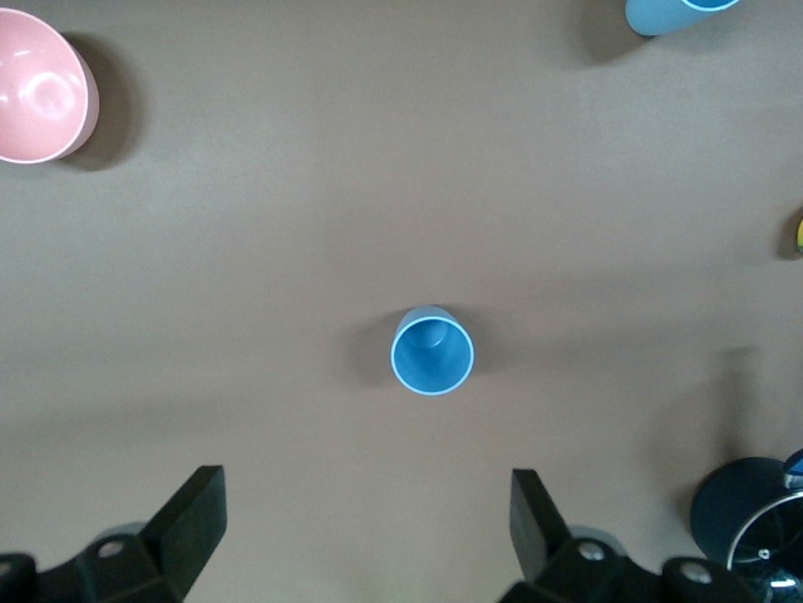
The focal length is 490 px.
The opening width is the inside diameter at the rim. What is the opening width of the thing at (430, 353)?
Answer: Approximately 2.8 in.
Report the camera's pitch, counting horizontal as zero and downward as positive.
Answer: Approximately 78 degrees.
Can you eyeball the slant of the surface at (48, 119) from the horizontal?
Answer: Approximately 7 degrees.
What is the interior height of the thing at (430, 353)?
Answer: Approximately 4.0 in.
